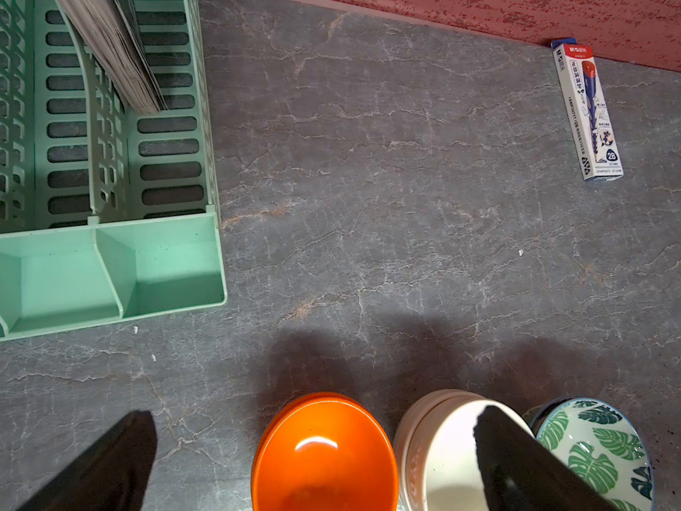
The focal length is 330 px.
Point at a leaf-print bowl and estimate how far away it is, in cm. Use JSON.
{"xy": [585, 432], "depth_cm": 33.7}
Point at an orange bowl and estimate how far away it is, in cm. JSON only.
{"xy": [324, 482], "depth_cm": 29.0}
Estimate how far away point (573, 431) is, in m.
0.34
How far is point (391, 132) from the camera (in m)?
0.40
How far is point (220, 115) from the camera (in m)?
0.36
